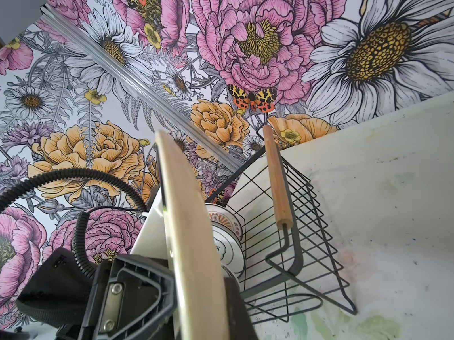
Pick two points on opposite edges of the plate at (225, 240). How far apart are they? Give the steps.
Physical size ≈ 14.3 cm
Opposite edges: (220, 223), (237, 276)
Size in pixels = √((237 − 220)² + (276 − 223)²) = 56 px
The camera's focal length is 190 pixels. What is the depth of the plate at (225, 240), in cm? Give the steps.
Distance from the camera = focal length × physical size / size in pixels = 190 × 14.3 / 56 = 48.5 cm
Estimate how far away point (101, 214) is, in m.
0.694
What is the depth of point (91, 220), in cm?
68.0
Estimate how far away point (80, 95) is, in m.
0.713
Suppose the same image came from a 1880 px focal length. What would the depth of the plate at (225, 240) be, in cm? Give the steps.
Distance from the camera = focal length × physical size / size in pixels = 1880 × 14.3 / 56 = 480.1 cm
